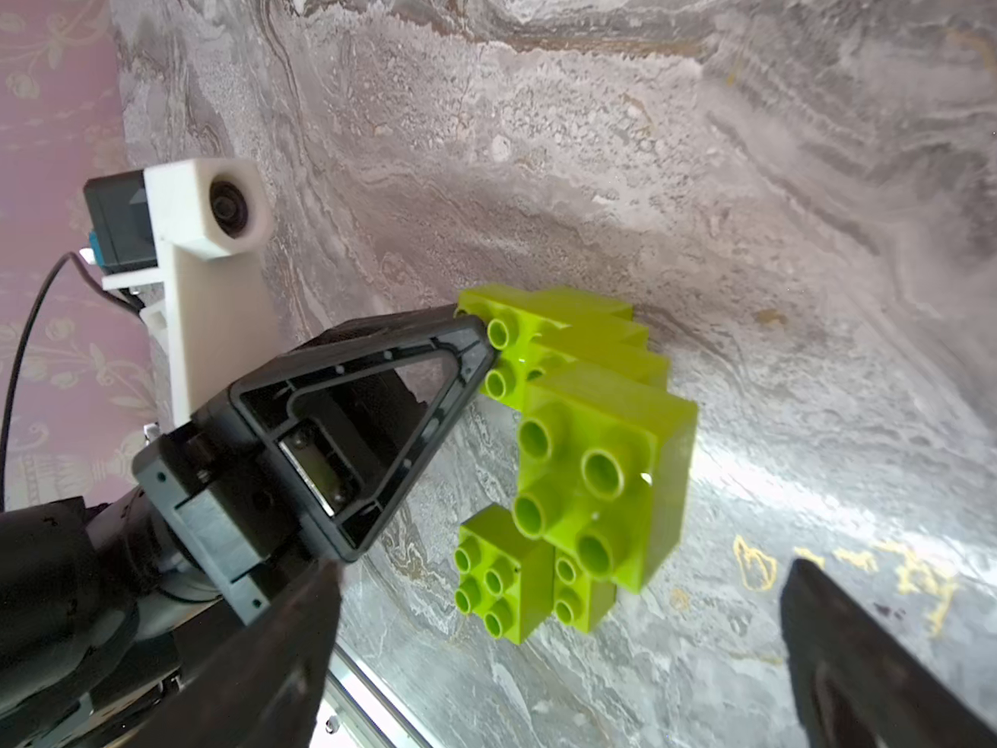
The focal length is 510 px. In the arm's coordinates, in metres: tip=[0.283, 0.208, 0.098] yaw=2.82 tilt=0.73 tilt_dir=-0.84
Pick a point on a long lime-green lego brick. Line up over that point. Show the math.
Long lime-green lego brick: at (503, 564)
Spot straight below the gripper: (581, 569)
Gap right in the image: about -0.064 m
Gap up in the image: about -0.046 m
Image right, in the arm's axes = (cos(yaw), sin(yaw)) = (cos(2.82), sin(2.82)) = (-0.949, 0.316)
Image up, in the arm's axes = (-sin(yaw), cos(yaw)) = (-0.316, -0.949)
Move = gap right * image right + gap up * image up = -0.064 * (-0.949, 0.316) + (-0.046) * (-0.316, -0.949) = (0.075, 0.023) m
Goal = tip + move = (0.283, 0.208) + (0.075, 0.023) = (0.358, 0.231) m
Distance to move = sqrt(0.075^2 + 0.023^2) = 0.078 m
Already lined up (within 0.02 m)? 0.078 >= 0.02, so no
